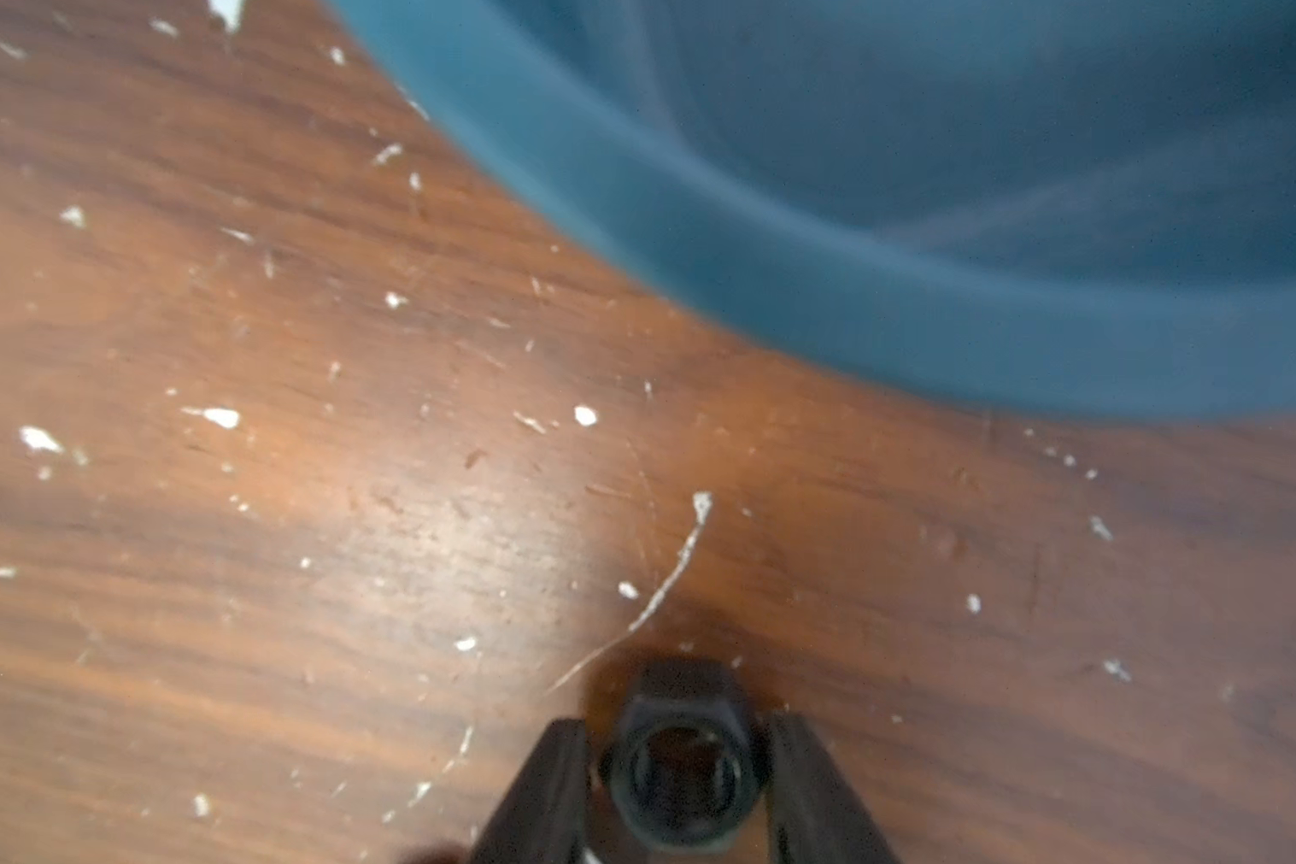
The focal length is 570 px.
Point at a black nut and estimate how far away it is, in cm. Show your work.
Location: (686, 749)
Edges: (605, 755), (761, 755)
Size in pixels = 761 − 605 = 156 px
Actual size ≈ 2.4 cm
Depth = focal length × actual size / size in pixels = 570 × 2.4 / 156 = 8.8 cm
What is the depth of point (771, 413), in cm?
9.6
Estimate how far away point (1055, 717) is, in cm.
9.6
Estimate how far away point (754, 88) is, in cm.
9.1
